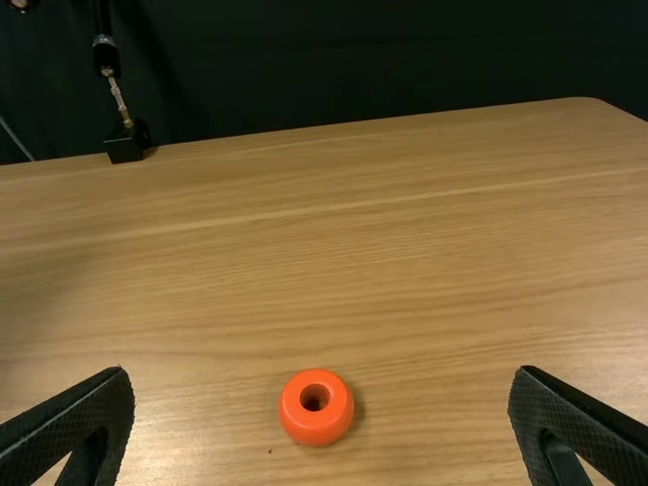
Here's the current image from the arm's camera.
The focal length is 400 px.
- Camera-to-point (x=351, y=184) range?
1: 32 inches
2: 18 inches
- 2
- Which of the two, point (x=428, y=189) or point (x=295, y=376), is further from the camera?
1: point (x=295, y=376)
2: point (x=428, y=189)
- 2
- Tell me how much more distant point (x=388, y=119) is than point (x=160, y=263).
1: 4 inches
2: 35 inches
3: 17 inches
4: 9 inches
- 4
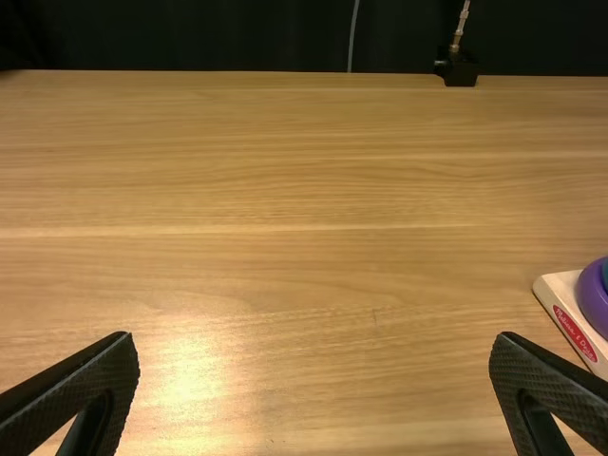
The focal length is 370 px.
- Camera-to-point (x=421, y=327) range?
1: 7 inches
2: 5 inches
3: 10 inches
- 3
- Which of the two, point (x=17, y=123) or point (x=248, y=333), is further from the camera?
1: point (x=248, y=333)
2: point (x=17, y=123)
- 2
